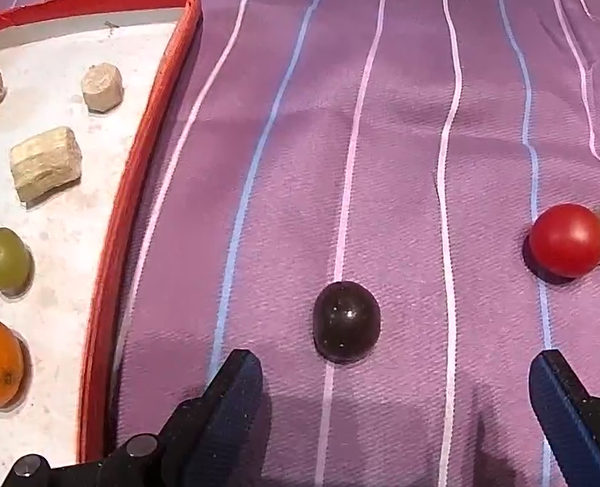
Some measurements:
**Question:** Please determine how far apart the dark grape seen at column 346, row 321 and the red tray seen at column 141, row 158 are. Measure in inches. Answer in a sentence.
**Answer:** The estimated distance from the red tray seen at column 141, row 158 to the dark grape seen at column 346, row 321 is 4.2in.

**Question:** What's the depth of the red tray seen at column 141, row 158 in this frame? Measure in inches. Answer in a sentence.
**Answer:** The depth of the red tray seen at column 141, row 158 is 6.9in.

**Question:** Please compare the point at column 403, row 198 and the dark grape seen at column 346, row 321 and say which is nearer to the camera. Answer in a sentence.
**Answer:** Out of the point at column 403, row 198 and the dark grape seen at column 346, row 321, closest to the camera is the dark grape seen at column 346, row 321.

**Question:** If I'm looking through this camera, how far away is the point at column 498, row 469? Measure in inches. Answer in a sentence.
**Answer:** Seen from the camera, the point at column 498, row 469 lies at a depth of 5.2in.

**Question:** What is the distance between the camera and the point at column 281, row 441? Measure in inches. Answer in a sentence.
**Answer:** In this image, the depth of the point at column 281, row 441 is roughly 5.7in.

